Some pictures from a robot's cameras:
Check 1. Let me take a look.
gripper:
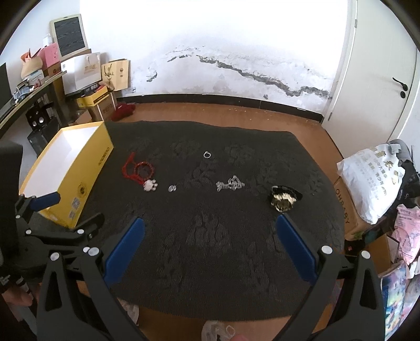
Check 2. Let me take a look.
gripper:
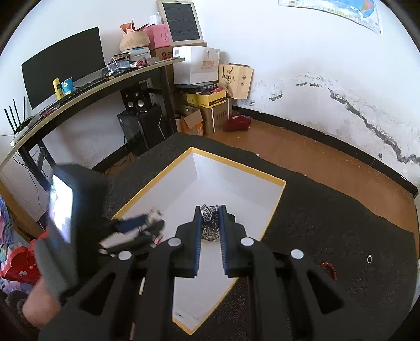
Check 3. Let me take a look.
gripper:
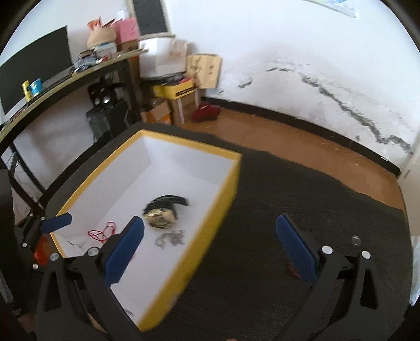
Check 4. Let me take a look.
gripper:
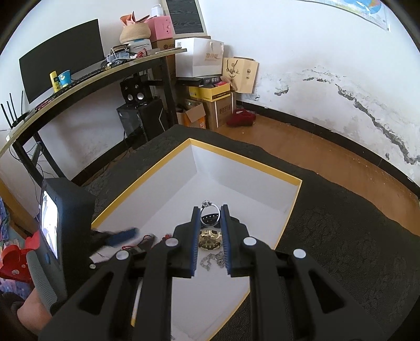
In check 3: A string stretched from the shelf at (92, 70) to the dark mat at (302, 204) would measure 0.951 m.
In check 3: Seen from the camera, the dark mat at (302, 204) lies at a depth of 0.310 m.
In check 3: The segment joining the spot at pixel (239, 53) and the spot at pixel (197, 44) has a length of 0.440 m.
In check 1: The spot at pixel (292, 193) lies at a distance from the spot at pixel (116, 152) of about 0.517 m.
